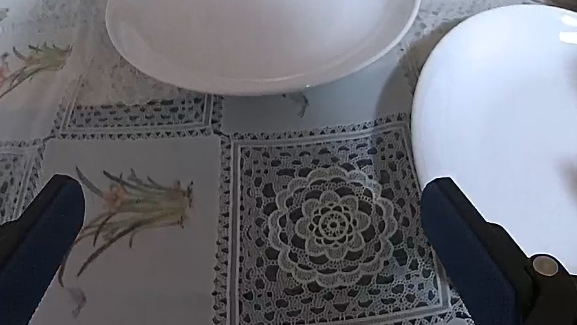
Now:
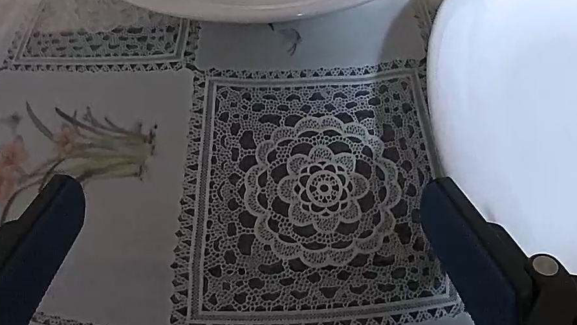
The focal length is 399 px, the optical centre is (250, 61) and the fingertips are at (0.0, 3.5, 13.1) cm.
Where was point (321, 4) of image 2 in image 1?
[325, 73]
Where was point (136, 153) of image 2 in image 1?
[177, 205]
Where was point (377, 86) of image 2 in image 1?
[374, 138]
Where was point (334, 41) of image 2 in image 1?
[336, 103]
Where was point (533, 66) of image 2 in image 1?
[511, 106]
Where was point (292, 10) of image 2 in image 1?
[300, 80]
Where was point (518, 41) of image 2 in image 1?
[496, 85]
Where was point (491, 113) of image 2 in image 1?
[472, 151]
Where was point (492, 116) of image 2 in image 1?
[472, 154]
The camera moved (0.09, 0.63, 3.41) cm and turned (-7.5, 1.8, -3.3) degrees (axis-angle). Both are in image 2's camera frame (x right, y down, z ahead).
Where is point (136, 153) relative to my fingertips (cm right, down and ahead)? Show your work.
Same point in image 1: (177, 205)
Lens distortion: small
With the camera's turn undone = (177, 205) rotated by (7.5, -1.8, 3.3) degrees = (160, 144)
Parallax in x = 160 - 136 = 24 px
Pixels from centre = 160 - 250 = -90 px
Depth = (focal length * move right - pixels from centre * move ahead) / parallax = (399 * 0.09 - (-90) * 3.41) / 24 = (35.91 - (-306.9)) / 24 = 342.81 / 24 = 14.3 cm
Right of the camera ~ -4.3 cm
Down from the camera ~ 3.4 cm
Offset = (right, down, depth) - fingertips = (-4.3, 3.4, 14.3) - (0.0, 3.5, 13.1) = (-4.3, -0.1, 1.2) cm
Would closing now pinch that exact spot? maybe
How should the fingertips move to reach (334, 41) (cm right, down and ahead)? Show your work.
Same point in image 1: (336, 103)
Lens distortion: too large to triangulate
Depth by eye ~ 17.5 cm
Right of the camera = (x - centre x) * depth / focal length = (334 - 250) * 17.5 / 399 = 3.7 cm
Down from the camera = (y - centre y) * depth / focal length = (41 - 61) * 17.5 / 399 = -0.9 cm
Offset = (right, down, depth) - fingertips = (3.7, -0.9, 17.5) - (0.0, 3.5, 13.1) = (3.7, -4.4, 4.4) cm
Would closing now pinch that exact spot? no
